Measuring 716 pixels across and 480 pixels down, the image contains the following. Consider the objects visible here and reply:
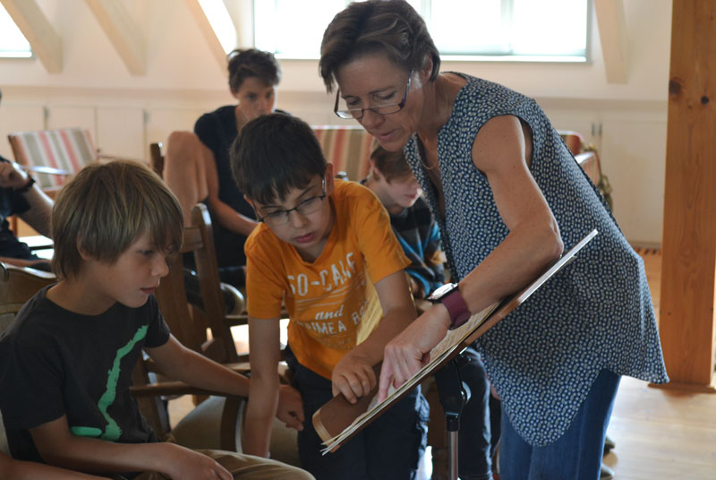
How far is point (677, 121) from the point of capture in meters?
3.25

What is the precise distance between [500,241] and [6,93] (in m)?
7.78

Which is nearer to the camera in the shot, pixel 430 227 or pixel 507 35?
pixel 430 227

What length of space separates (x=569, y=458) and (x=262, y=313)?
25.8 inches

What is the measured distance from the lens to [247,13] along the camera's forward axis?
688cm

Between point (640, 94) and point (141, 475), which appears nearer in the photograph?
point (141, 475)

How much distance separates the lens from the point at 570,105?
6.09m

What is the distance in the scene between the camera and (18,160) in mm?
5996

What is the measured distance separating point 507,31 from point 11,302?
5263mm

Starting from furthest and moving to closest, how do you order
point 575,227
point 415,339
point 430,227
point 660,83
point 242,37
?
point 242,37 → point 660,83 → point 430,227 → point 575,227 → point 415,339

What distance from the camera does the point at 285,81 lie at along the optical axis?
6.83 meters

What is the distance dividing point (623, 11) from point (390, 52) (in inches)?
191

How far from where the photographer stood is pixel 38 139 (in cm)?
621

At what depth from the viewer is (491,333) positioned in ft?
4.69

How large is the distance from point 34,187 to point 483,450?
74.0 inches

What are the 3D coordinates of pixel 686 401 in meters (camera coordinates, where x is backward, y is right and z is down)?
(-3.24, 1.32, 0.65)

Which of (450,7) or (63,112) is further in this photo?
(63,112)

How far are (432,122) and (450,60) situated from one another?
16.9 ft

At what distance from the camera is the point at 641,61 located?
5.78m

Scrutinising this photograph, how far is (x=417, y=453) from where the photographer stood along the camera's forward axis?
5.73ft

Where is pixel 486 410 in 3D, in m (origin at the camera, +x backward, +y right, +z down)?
(-2.18, 0.35, 0.46)

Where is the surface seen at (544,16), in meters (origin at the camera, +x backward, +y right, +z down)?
(-6.12, 1.42, -1.70)

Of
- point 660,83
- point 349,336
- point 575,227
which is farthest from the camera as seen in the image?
point 660,83
